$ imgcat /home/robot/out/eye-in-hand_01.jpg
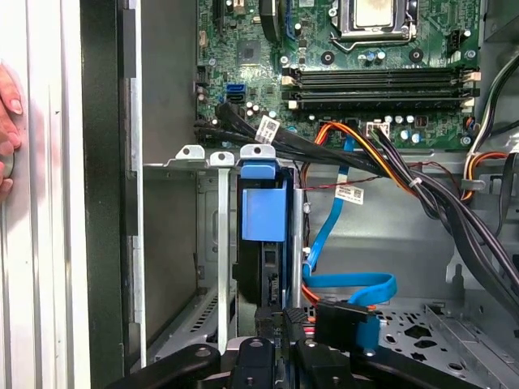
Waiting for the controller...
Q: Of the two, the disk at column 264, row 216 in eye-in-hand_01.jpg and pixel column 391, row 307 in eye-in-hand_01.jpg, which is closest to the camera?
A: disk at column 264, row 216 in eye-in-hand_01.jpg
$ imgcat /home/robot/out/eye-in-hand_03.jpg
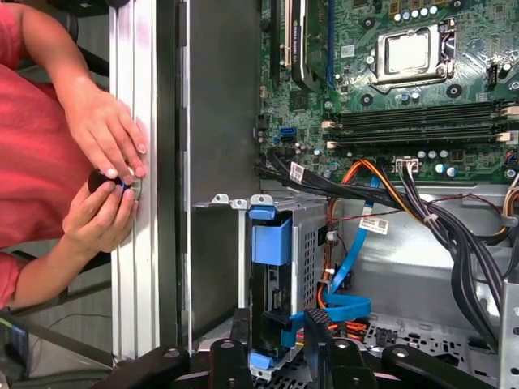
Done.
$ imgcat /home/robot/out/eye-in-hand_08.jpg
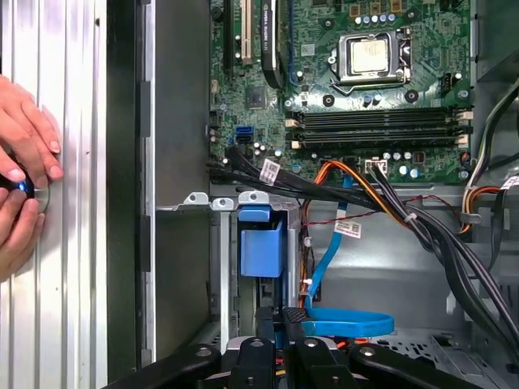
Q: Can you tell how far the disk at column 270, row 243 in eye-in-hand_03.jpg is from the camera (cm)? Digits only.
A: 22.3
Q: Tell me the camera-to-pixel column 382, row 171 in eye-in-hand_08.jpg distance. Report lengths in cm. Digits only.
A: 27.2
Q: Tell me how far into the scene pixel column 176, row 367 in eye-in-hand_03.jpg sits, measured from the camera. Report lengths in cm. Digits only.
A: 9.8
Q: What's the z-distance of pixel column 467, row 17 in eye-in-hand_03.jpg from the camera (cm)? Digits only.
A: 27.9
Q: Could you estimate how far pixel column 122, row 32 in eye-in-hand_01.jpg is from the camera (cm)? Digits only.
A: 15.1
